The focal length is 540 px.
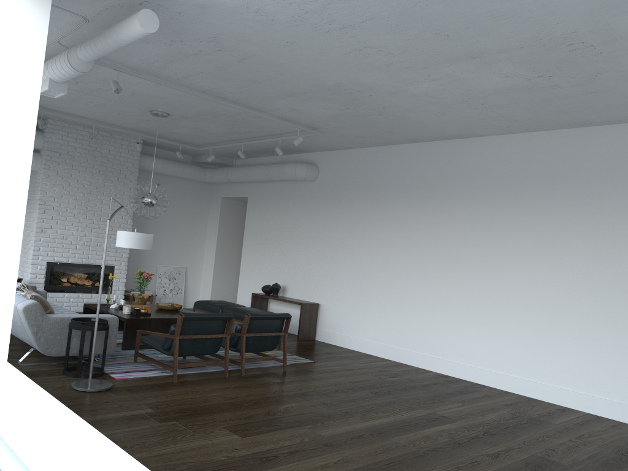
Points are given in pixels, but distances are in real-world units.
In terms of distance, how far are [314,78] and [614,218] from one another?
3.63 meters

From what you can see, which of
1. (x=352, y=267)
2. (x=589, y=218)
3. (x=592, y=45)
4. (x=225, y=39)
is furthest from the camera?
(x=352, y=267)

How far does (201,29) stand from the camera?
4.63 metres

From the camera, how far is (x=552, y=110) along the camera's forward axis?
5819 millimetres

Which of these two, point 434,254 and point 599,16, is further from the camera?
point 434,254

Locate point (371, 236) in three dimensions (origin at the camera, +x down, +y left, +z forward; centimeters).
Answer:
(1, -90, 850)

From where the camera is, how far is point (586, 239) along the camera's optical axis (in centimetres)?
620

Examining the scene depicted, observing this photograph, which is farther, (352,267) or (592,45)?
(352,267)

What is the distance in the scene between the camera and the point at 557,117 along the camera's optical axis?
6.07 metres

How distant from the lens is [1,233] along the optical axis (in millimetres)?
3207

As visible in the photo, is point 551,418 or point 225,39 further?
point 551,418

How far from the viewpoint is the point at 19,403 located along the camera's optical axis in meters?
2.52

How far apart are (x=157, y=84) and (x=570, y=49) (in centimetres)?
445

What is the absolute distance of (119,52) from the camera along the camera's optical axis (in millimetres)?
5425

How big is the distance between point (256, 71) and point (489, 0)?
2627mm

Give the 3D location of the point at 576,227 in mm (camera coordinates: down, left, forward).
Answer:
(-89, -3031, 6287)

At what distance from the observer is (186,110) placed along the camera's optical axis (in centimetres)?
752

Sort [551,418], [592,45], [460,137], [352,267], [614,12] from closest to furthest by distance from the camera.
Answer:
[614,12], [592,45], [551,418], [460,137], [352,267]

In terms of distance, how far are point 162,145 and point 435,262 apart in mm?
5857

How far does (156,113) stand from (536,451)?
6329mm

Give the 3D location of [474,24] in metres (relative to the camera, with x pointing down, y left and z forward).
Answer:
(-1.55, -1.18, 3.99)

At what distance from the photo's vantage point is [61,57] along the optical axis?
15.1 feet

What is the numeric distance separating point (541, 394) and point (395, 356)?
2143 mm
